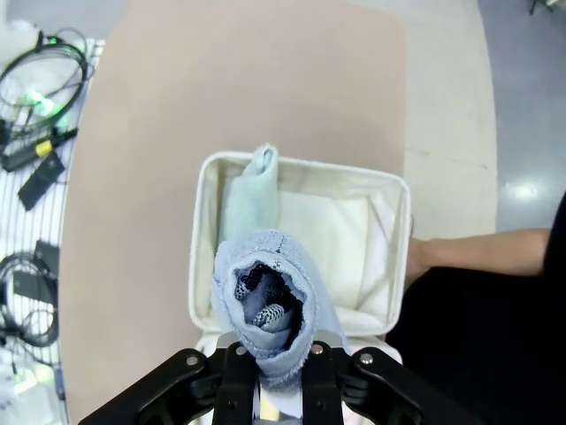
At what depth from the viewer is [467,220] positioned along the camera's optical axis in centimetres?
150.4

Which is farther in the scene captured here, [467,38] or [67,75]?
[467,38]

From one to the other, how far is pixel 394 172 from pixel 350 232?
0.448ft

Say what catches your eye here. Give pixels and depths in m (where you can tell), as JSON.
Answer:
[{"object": "pale green cone towel", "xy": [252, 196], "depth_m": 0.340}, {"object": "light blue towel", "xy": [266, 305]}]

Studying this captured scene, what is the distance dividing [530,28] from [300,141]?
106.44 inches

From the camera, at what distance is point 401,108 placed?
1.805 feet

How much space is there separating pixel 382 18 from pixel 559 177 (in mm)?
2050

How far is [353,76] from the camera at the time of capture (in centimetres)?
54.3

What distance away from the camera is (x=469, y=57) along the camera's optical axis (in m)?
1.562

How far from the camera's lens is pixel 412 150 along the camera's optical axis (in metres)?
1.468

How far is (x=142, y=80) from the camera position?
0.504 metres

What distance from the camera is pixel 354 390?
0.094 metres

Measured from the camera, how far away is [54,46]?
444 millimetres

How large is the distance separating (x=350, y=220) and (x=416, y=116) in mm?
1221

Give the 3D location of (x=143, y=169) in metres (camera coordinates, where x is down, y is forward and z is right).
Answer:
(-0.082, 0.500, -0.234)

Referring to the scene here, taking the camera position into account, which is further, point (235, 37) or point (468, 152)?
point (468, 152)

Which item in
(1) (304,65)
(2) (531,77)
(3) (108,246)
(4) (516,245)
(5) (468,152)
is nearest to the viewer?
(4) (516,245)

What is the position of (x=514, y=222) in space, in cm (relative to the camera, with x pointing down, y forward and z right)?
(2.3, 156.1, 136.7)
